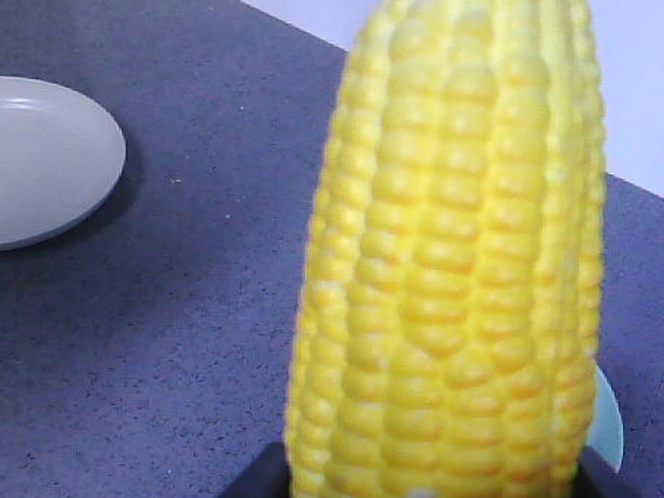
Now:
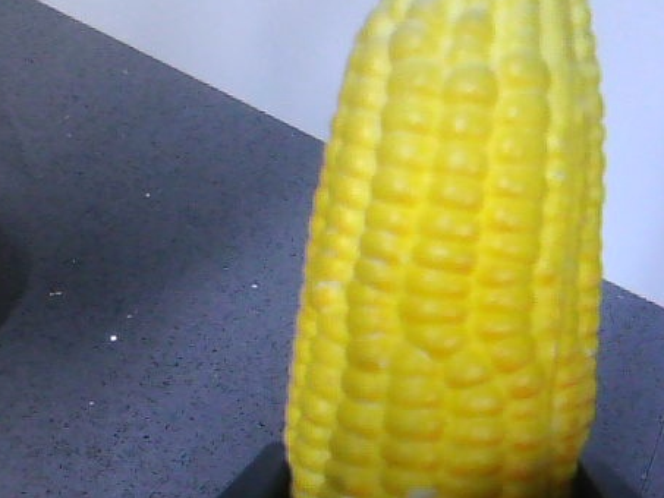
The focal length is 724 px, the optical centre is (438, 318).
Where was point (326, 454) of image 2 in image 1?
moved
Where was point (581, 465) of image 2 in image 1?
on the gripper
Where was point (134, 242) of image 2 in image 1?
[235, 144]
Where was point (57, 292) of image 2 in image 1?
[177, 180]
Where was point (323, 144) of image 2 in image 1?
hidden
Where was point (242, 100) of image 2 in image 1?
[312, 35]
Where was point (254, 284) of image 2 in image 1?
hidden
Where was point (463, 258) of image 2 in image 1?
moved
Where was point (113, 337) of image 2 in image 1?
[228, 216]
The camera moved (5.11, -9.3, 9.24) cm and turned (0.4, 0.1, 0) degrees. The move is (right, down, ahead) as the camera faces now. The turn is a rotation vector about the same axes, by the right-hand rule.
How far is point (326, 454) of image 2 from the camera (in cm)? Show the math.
Same point in image 1: it moved, so can't triangulate
Depth ≈ 9.9 cm
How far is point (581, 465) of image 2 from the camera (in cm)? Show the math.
Same point in image 1: it moves with the camera, so can't triangulate
Depth ≈ 10.9 cm
